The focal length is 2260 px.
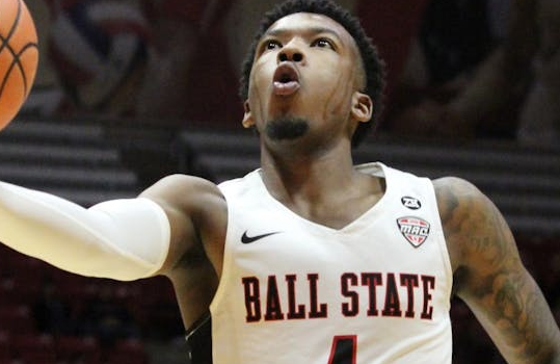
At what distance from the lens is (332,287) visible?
585 cm

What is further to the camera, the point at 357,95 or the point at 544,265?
the point at 544,265

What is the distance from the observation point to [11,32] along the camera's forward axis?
5.19 m

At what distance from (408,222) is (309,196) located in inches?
12.3

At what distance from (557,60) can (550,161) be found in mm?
2037

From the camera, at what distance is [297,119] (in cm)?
631

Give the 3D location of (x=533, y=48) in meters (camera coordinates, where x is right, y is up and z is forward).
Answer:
(3.09, 1.63, 27.53)

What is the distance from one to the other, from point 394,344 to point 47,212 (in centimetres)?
125

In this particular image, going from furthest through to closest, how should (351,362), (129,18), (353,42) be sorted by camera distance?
(129,18)
(353,42)
(351,362)

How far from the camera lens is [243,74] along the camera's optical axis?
7312mm

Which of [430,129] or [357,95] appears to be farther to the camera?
[430,129]

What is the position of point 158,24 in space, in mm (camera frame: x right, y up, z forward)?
(-1414, 1831, 26236)

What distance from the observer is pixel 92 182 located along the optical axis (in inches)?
1050

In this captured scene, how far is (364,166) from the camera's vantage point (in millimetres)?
6757

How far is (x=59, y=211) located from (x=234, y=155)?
22.7m

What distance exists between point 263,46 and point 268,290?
1.04 metres

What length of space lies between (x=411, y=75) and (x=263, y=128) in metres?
20.8

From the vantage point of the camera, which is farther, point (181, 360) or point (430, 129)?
point (430, 129)

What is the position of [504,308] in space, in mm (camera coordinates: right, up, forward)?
(656, -369, 6615)

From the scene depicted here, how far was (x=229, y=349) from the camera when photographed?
590 cm

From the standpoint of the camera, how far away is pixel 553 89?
27.9m

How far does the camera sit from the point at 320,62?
6460 millimetres

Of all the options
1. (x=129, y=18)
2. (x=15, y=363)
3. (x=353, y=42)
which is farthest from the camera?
(x=129, y=18)
